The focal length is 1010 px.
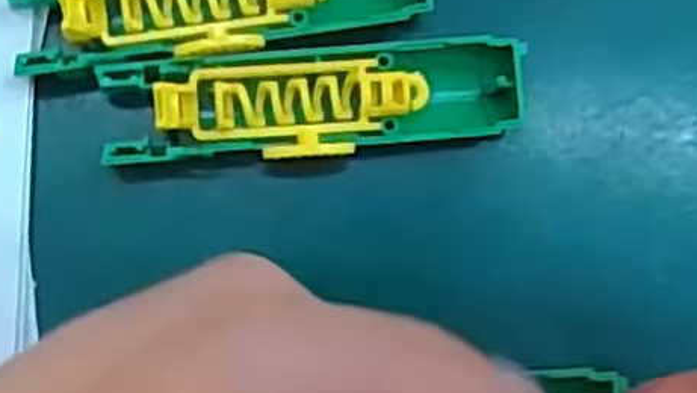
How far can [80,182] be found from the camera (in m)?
0.193

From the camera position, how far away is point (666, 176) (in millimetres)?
201

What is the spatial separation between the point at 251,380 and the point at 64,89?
10.9cm

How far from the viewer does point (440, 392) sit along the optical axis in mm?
119

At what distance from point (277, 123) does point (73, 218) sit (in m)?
0.044

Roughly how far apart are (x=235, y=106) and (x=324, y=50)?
2.0 cm

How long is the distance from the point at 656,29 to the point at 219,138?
0.090m

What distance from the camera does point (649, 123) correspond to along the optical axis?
0.202 metres

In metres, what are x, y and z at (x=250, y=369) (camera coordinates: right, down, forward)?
(-0.010, 0.018, 0.104)

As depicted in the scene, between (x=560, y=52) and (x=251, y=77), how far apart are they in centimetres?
6.2

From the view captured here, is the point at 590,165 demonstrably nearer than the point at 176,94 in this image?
No

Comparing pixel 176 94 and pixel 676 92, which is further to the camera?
pixel 676 92

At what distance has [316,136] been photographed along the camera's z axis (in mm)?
185

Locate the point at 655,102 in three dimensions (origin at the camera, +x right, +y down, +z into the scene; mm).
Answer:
(60, -18, 203)

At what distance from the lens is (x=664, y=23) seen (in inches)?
8.09

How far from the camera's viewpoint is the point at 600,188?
20.1 centimetres

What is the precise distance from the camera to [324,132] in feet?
0.609

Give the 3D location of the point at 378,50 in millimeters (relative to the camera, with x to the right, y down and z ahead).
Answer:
(5, -27, 188)

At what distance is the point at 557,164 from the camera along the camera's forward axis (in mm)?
200
